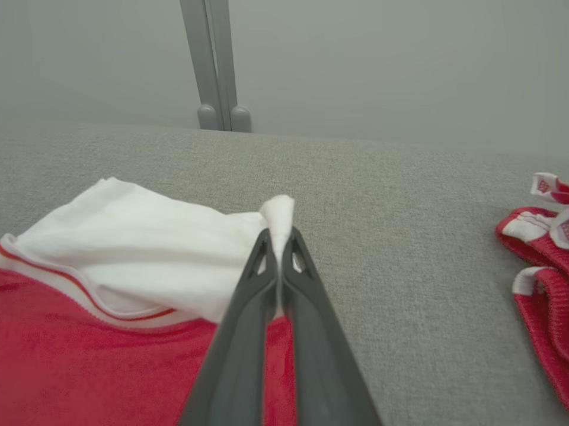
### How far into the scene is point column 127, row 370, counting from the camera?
About 13.8 centimetres.

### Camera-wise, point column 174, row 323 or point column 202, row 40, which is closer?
Point column 174, row 323 is closest.

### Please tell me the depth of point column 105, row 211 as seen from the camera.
That's 13.4 centimetres.

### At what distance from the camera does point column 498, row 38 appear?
About 44.3 centimetres from the camera.

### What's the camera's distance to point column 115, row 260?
Around 12.9 centimetres.

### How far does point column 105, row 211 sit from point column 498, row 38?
Looks like 57.6 centimetres.

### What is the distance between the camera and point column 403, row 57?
Approximately 47.7 centimetres.

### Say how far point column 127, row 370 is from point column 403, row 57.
About 54.3 centimetres apart.

